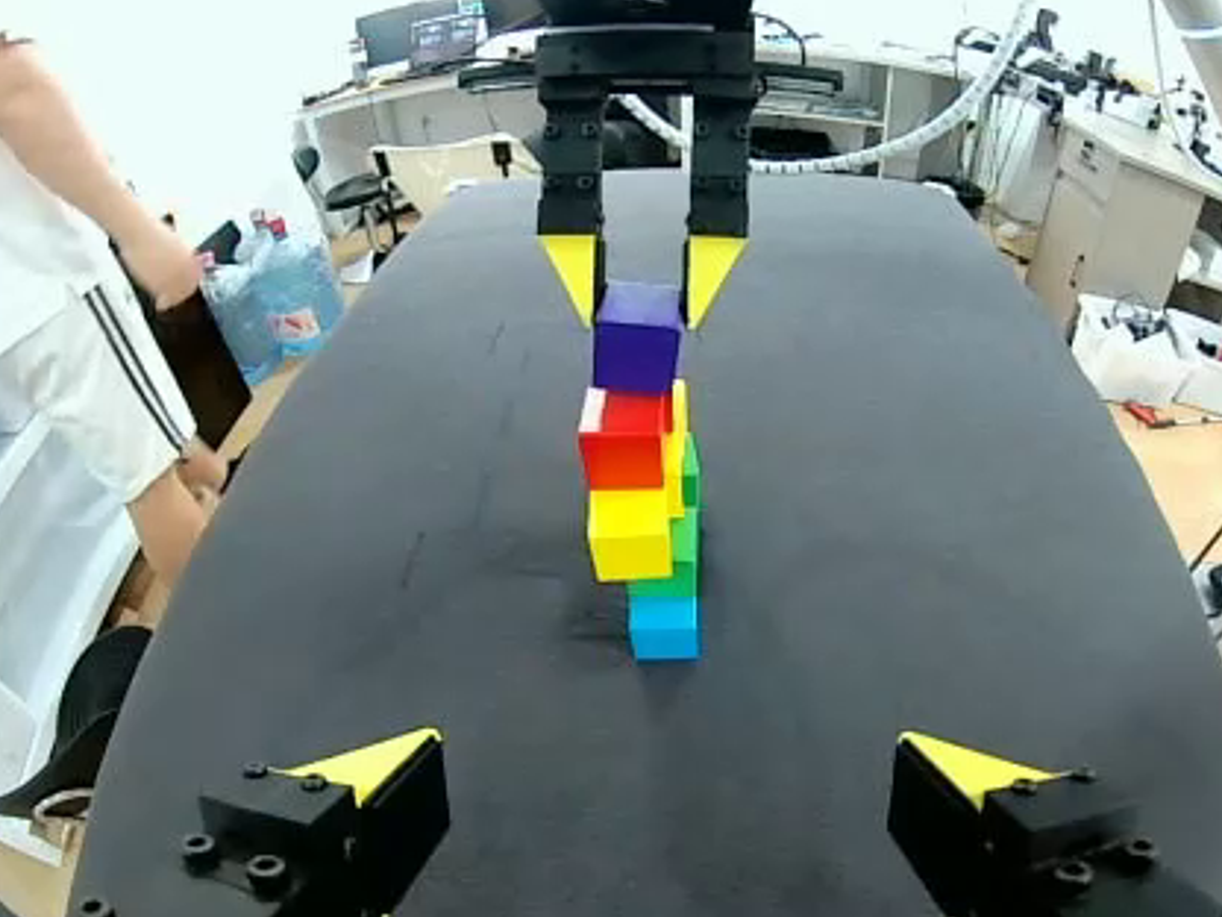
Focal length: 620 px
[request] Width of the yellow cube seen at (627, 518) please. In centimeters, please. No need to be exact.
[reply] 3 cm
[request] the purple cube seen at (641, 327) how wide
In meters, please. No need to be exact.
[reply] 0.03 m
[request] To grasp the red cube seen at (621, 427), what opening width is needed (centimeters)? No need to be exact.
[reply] 3 cm
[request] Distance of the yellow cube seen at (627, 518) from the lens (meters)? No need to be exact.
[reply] 0.23 m
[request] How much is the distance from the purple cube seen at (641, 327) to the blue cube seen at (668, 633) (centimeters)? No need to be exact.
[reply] 14 cm
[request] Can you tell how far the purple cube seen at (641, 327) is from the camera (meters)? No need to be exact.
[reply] 0.21 m
